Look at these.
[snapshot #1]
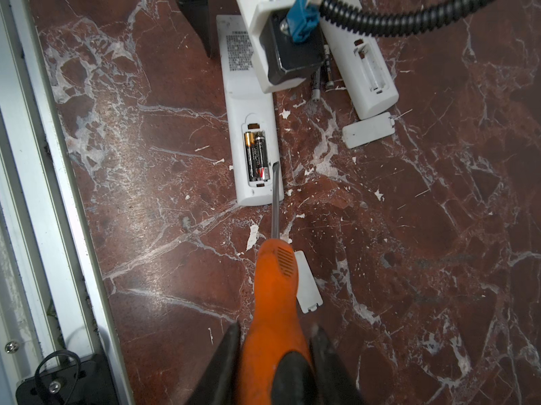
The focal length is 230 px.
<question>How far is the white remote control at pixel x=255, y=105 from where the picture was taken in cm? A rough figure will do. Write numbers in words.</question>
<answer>Twenty-three centimetres.</answer>
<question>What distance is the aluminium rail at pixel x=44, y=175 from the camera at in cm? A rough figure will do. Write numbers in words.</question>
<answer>Twenty-two centimetres.</answer>
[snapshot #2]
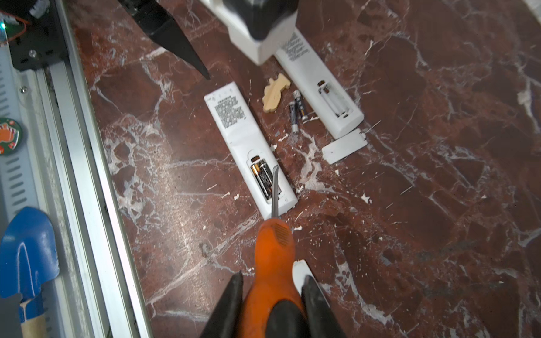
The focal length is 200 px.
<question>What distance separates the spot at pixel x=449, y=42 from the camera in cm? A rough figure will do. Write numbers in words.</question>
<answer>Thirty-three centimetres.</answer>
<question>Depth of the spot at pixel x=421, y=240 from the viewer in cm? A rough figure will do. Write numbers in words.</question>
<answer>Twenty-seven centimetres.</answer>
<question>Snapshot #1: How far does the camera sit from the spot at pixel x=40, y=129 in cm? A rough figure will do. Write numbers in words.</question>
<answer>Twenty-two centimetres.</answer>
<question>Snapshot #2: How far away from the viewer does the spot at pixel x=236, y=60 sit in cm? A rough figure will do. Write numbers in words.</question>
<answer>Thirty-one centimetres.</answer>
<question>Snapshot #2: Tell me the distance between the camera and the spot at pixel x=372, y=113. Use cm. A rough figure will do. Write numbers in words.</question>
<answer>Thirty centimetres.</answer>
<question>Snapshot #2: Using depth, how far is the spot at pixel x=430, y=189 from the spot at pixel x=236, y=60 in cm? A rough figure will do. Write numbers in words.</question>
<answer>Thirty-three centimetres.</answer>
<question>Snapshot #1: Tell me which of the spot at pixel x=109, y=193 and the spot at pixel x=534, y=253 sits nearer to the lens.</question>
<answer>The spot at pixel x=109, y=193.</answer>
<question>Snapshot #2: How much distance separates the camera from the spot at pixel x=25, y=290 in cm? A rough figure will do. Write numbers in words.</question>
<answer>Twenty-four centimetres.</answer>
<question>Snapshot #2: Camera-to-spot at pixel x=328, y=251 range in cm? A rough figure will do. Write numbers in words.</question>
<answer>Twenty-seven centimetres.</answer>
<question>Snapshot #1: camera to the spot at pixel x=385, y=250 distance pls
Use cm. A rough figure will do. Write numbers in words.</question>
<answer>Twenty-seven centimetres.</answer>
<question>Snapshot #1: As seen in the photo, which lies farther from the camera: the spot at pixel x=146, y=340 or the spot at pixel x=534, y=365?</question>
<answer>The spot at pixel x=534, y=365.</answer>
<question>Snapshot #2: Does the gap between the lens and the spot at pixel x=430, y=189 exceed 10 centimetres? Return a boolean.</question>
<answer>True</answer>
